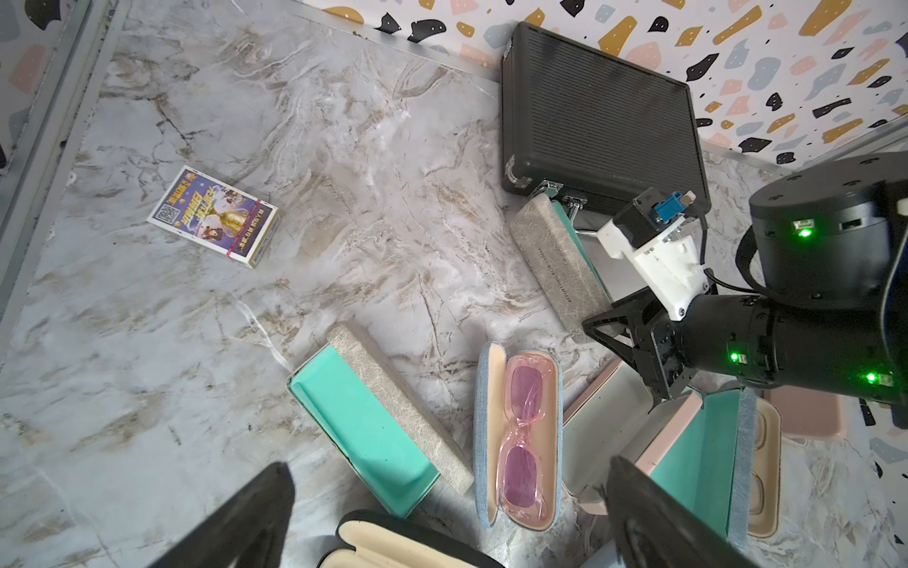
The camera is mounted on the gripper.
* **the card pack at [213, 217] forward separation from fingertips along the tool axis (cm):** 23.2
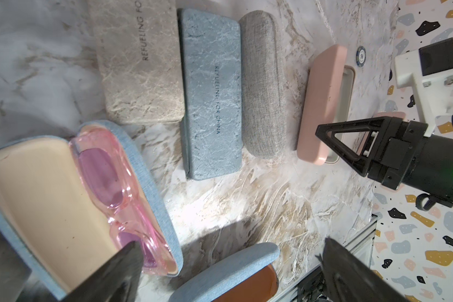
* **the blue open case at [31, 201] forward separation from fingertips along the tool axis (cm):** 3.7
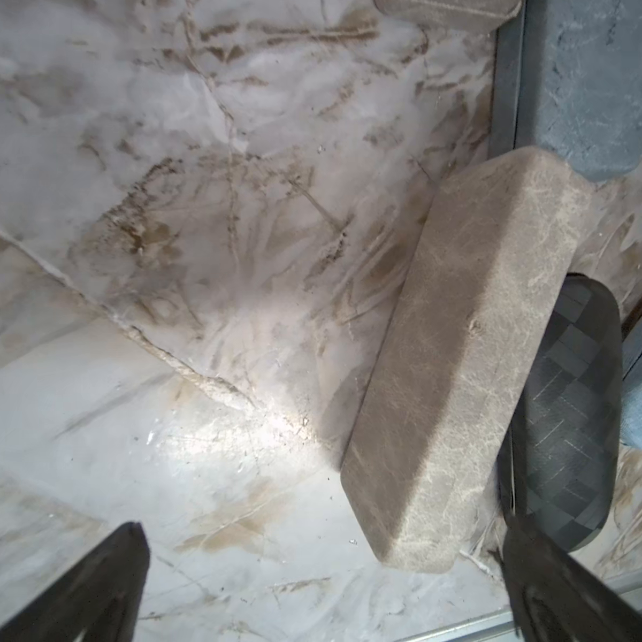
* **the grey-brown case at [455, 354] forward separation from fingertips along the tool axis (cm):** 5.5
